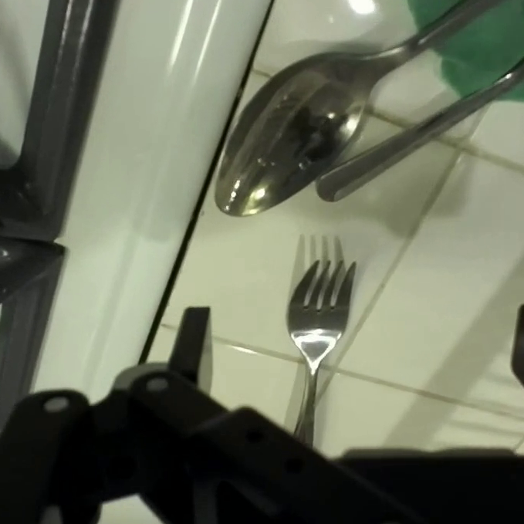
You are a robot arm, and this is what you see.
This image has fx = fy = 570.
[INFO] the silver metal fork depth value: 23.1cm
